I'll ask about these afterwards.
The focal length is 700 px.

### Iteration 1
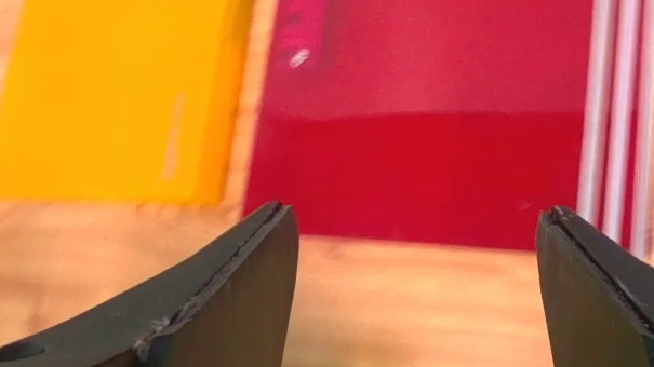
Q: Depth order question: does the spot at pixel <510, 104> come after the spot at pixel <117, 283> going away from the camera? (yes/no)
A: no
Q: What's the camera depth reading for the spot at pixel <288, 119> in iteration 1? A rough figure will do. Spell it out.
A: forty-four centimetres

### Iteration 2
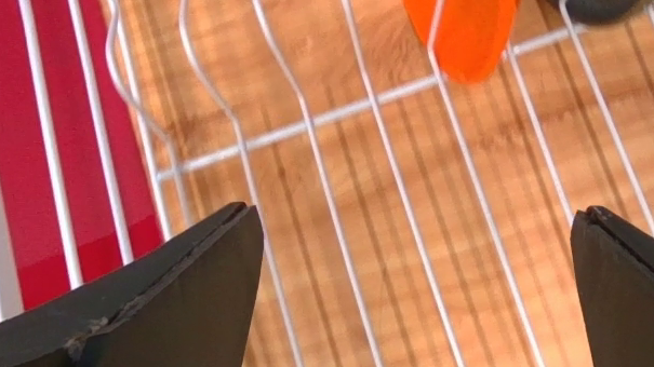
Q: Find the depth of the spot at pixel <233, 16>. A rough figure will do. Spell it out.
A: thirty-three centimetres

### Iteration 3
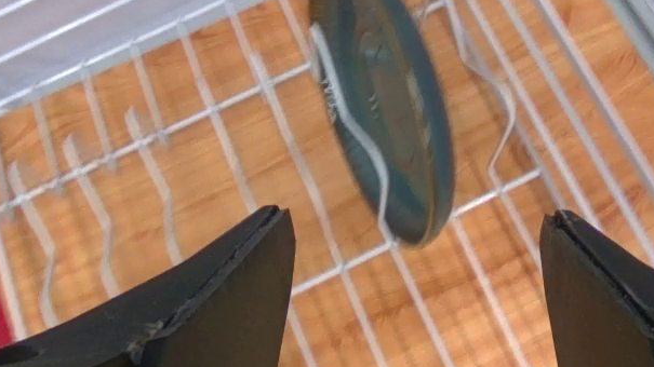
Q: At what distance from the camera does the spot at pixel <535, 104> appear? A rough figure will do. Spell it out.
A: thirty-eight centimetres

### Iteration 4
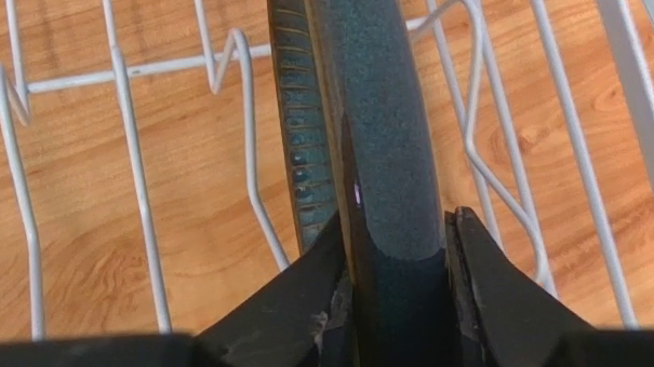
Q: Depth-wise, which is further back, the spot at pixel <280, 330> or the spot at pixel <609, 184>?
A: the spot at pixel <609, 184>
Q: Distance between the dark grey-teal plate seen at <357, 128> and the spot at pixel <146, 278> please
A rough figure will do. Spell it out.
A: seventeen centimetres
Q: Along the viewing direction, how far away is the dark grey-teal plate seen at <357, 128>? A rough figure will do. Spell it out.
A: ten centimetres
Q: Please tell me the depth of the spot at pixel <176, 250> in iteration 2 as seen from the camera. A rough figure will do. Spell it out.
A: twelve centimetres
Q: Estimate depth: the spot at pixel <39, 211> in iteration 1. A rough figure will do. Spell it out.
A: fifty-four centimetres

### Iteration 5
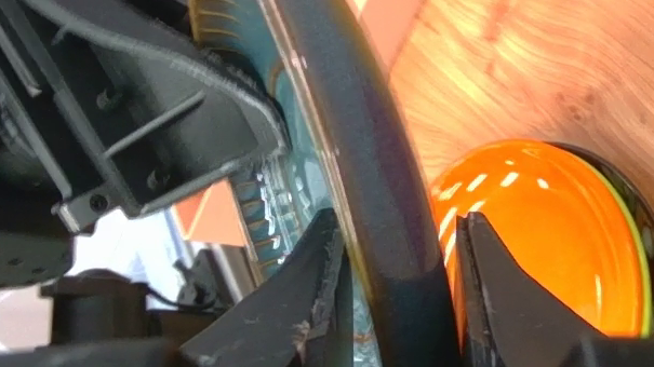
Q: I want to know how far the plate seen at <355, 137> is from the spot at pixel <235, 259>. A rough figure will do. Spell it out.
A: fifty-four centimetres
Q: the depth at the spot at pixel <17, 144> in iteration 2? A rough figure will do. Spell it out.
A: thirty-four centimetres
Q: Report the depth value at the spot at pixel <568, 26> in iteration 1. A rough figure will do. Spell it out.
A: thirty-six centimetres
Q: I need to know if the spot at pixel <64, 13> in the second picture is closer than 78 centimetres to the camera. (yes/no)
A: yes
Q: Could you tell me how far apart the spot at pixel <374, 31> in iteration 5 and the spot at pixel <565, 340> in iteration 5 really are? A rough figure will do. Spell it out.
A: forty-one centimetres
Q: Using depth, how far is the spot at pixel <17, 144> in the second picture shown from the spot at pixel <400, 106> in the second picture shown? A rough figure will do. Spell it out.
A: eighteen centimetres
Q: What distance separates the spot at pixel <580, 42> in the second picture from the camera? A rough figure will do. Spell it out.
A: twenty-seven centimetres
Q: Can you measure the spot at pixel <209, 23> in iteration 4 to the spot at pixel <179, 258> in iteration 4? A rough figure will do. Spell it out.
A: nine centimetres
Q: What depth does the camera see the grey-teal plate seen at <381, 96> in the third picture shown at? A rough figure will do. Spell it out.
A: twenty-nine centimetres
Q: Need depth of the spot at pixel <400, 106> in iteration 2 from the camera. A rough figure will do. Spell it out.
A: thirty-one centimetres
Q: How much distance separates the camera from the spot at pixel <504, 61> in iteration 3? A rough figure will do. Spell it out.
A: thirty-eight centimetres
